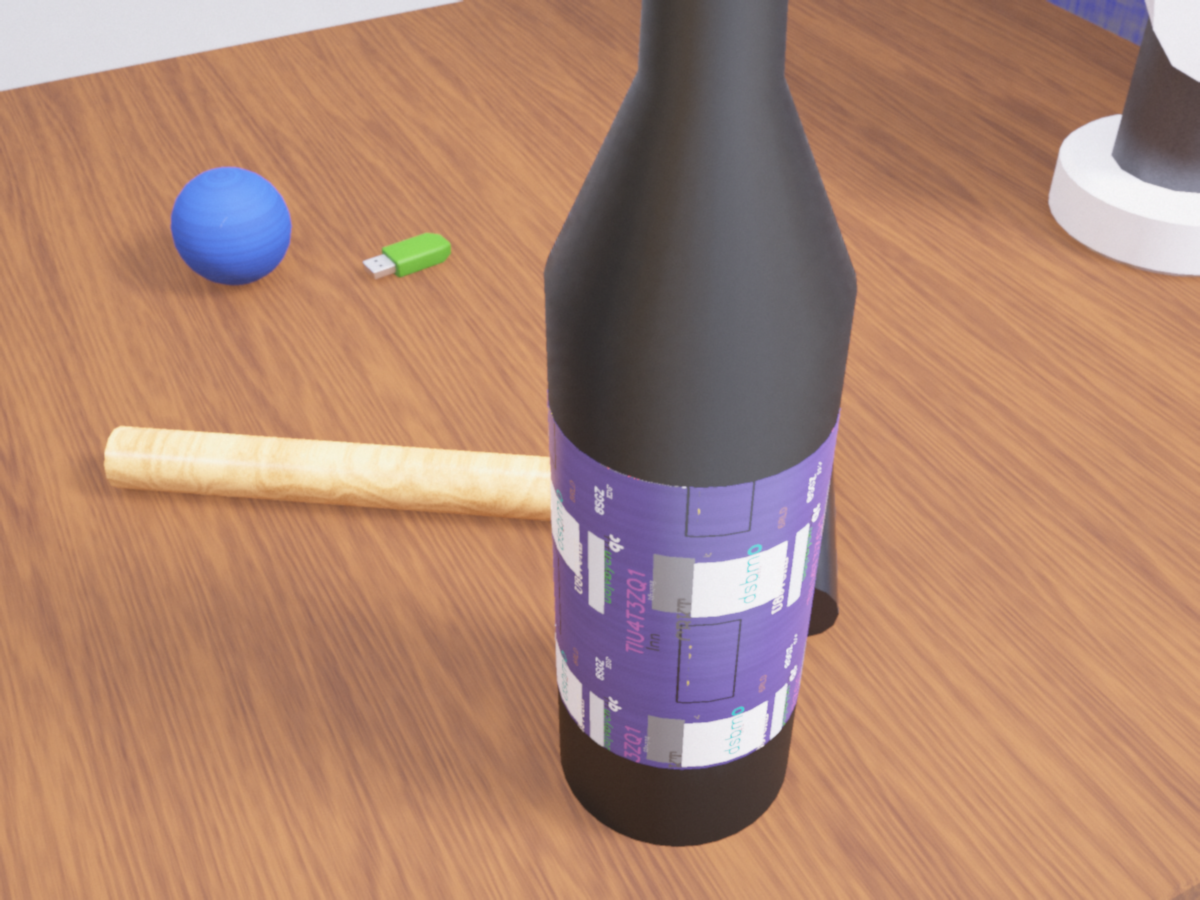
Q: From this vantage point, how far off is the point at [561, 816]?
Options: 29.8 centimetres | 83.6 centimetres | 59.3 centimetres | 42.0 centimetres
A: 42.0 centimetres
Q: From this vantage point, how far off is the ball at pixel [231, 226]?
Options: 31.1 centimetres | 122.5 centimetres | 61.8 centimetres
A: 61.8 centimetres
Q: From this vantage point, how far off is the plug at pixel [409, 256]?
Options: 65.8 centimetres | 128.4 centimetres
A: 65.8 centimetres
